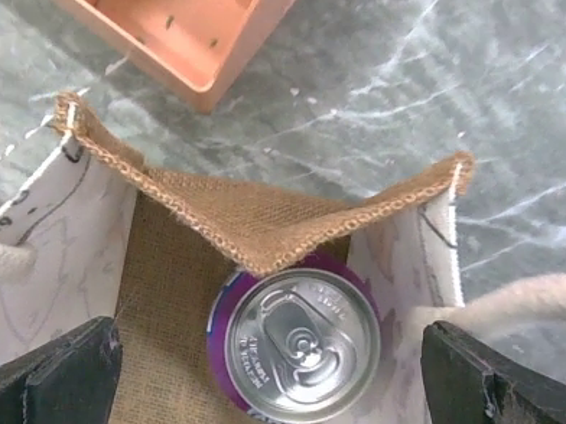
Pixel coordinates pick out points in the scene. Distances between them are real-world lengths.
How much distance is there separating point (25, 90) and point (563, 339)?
1.077 ft

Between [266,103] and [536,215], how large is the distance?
0.550ft

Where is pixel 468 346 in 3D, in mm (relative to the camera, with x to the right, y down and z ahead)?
(40, 29, 119)

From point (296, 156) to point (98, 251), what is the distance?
117 mm

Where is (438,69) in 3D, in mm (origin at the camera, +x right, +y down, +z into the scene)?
(88, -80, 327)

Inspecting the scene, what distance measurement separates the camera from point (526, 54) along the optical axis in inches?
13.12

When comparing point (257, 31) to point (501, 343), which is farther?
point (501, 343)

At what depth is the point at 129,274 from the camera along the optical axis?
29.6cm

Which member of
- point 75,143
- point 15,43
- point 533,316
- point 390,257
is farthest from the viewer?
point 15,43

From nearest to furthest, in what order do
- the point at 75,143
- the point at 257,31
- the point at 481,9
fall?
the point at 75,143 → the point at 257,31 → the point at 481,9

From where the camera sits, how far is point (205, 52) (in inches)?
12.21

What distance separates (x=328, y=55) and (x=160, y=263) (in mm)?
145

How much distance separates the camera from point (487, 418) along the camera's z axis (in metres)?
0.102

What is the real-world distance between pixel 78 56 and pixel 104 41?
0.052ft

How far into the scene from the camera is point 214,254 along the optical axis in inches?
11.86

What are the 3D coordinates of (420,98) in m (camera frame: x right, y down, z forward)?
(0.078, -0.063, 0.324)

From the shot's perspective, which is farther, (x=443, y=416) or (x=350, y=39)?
(x=350, y=39)

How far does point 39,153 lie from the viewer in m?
0.299

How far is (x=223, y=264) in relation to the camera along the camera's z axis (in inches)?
11.88

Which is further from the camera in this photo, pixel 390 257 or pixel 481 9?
pixel 481 9

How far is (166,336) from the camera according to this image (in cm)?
29.6

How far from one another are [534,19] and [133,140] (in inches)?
9.41

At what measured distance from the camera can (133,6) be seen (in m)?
0.308
